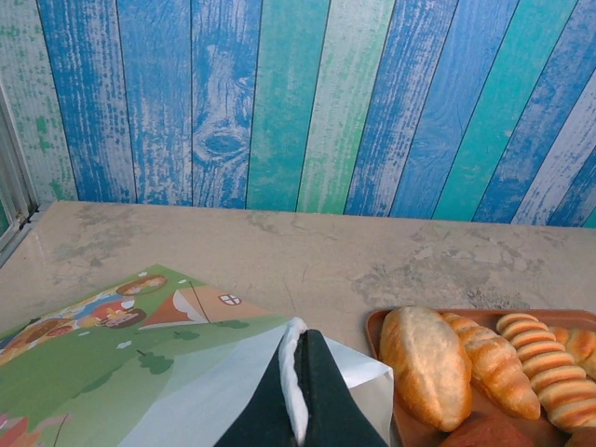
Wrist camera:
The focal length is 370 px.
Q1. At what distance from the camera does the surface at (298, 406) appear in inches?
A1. 2.4 inches

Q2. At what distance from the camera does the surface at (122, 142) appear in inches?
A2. 22.7 inches

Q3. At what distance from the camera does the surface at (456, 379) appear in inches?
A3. 14.3 inches

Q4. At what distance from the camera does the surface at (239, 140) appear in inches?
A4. 23.8 inches

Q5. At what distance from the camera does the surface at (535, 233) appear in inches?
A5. 29.0 inches

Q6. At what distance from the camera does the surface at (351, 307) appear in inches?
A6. 19.5 inches

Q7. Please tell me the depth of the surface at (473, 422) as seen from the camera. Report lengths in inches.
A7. 14.0 inches

